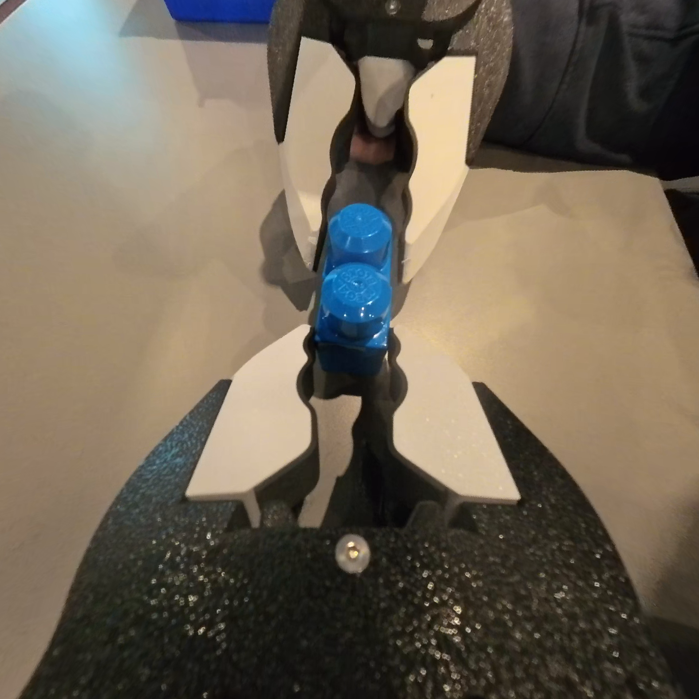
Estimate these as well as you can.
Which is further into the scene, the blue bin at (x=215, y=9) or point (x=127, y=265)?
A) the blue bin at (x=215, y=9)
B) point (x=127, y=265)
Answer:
A
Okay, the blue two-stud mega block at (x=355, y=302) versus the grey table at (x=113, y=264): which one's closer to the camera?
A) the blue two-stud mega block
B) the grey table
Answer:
A
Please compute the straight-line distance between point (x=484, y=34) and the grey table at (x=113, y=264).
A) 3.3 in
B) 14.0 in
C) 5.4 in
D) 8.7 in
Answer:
D
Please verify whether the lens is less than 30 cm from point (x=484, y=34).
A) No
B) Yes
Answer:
B
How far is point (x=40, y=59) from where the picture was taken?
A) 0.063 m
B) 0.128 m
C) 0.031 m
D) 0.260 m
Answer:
D
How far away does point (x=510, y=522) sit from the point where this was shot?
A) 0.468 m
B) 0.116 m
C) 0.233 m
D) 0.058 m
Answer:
D
